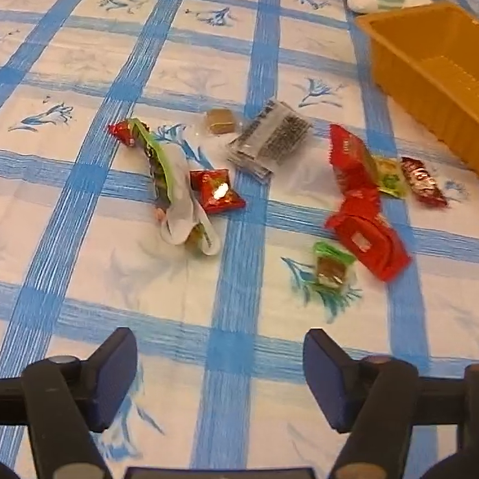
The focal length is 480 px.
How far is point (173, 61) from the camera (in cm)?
45.5
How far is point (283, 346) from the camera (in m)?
0.282
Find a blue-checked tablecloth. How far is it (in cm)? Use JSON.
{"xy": [38, 225], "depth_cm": 31.2}
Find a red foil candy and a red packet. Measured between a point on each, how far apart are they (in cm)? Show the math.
Red foil candy: pixel (216, 191), depth ≈ 33.1 cm
Red packet: pixel (365, 235), depth ≈ 32.2 cm
Offset in the image plane ≈ 10.6 cm
Depth offset = 33.1 - 32.2 = 0.9 cm
Distance = √(offset in the image plane² + depth offset²) = √(10.6² + 0.9²) = 10.6 cm
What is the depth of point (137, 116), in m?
0.396
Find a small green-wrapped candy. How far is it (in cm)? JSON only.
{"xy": [331, 266], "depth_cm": 30.9}
